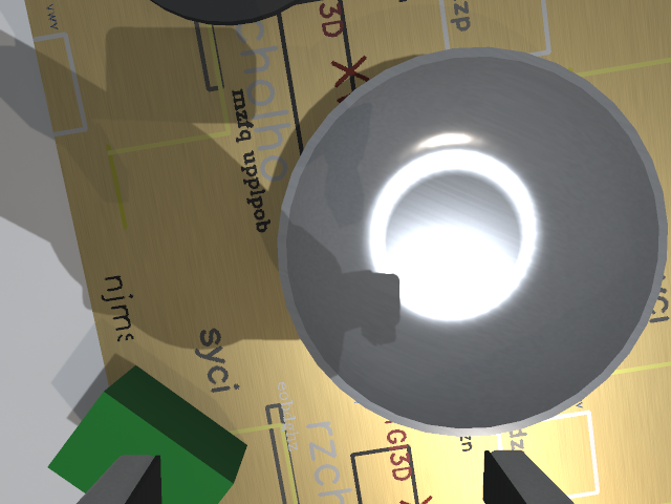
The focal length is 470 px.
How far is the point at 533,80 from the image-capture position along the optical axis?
158 millimetres

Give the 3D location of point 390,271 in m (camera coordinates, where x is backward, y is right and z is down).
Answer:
(-0.186, 0.022, 0.008)

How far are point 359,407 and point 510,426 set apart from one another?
0.060 metres

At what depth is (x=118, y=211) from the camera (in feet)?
0.614

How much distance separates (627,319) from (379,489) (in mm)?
119

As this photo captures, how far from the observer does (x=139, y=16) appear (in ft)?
0.589

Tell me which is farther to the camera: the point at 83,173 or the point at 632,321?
the point at 83,173

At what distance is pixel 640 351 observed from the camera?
7.63 inches

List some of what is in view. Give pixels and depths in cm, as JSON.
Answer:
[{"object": "bowl", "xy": [472, 242], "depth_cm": 18.5}, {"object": "block", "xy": [152, 431], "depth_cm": 16.8}]

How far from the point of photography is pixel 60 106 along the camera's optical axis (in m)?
0.183

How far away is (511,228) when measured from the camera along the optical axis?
184 millimetres

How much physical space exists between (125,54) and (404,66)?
108mm

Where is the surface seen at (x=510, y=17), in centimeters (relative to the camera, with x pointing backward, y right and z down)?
(-18.0, 6.7, -9.0)

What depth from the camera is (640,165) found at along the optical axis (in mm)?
157

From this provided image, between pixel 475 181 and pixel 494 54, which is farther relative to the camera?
pixel 475 181

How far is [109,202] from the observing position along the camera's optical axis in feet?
0.613

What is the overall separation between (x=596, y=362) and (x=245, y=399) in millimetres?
134
